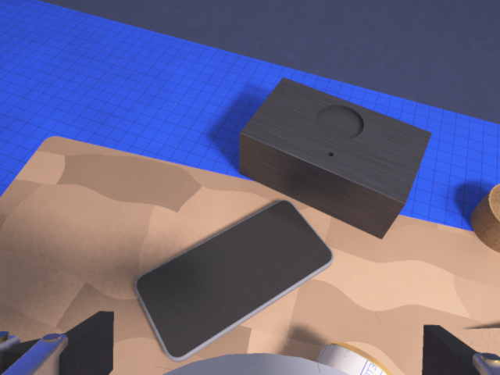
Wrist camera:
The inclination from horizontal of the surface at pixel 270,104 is 0°.
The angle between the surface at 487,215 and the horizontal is 90°.
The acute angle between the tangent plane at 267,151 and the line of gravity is 0°.
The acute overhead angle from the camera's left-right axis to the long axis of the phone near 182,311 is 33°.
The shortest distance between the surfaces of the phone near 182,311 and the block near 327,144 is 0.8 centimeters.
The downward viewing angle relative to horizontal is 55°.
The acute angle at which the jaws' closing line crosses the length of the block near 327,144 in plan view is 26°.
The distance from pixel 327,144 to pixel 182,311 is 17.9 centimeters.
